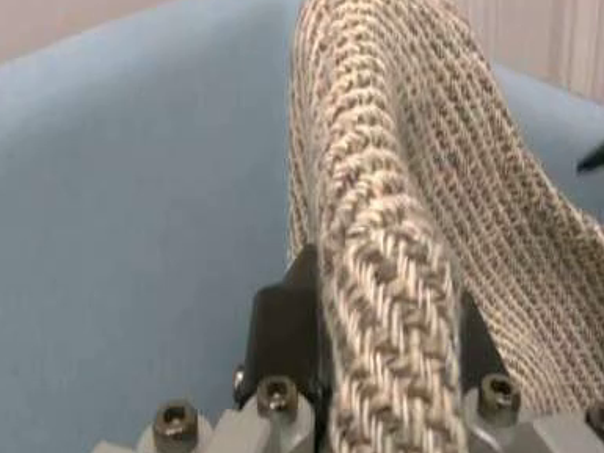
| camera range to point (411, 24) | 7 inches |
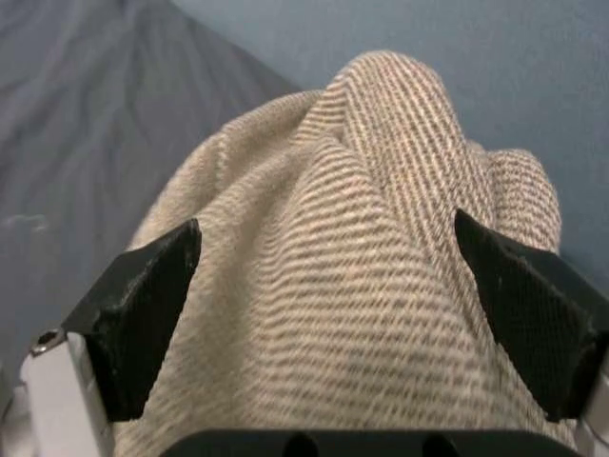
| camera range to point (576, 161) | 12 inches |
